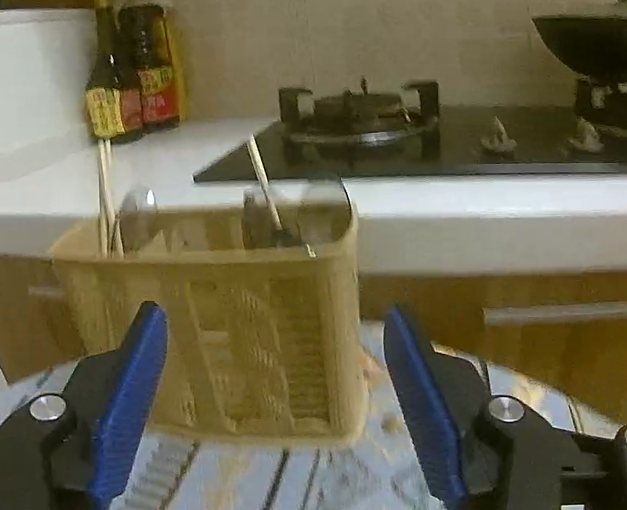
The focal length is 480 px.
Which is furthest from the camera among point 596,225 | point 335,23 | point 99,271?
point 335,23

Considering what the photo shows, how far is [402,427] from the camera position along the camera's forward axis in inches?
12.12

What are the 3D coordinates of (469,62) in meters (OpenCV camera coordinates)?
(0.301, -0.355, 0.830)

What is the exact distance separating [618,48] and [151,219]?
57.1 cm

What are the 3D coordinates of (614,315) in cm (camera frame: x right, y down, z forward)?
(26.9, 6.1, 36.9)

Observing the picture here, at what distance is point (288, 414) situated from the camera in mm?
289

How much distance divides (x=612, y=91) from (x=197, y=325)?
642 mm

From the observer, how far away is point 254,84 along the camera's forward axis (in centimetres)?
92.5

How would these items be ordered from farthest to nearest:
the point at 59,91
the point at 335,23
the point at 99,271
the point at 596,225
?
the point at 335,23, the point at 59,91, the point at 596,225, the point at 99,271

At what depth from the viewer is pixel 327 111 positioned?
0.646 meters

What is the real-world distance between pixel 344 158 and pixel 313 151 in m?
0.053

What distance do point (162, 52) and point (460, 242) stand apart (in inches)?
27.88

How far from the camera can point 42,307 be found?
0.507 m

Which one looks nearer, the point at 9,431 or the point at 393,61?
the point at 9,431

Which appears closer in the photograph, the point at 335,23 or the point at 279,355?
the point at 279,355

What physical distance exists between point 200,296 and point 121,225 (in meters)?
0.107

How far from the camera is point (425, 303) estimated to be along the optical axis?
40.1cm

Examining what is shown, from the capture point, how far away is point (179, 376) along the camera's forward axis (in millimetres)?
287

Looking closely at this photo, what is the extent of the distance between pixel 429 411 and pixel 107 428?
0.058 meters

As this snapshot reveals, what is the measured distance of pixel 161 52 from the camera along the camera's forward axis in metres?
0.818

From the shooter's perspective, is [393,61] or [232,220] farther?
[393,61]

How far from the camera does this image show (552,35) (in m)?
0.568

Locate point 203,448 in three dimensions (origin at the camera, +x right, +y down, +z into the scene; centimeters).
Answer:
(-7.2, 13.4, 30.6)
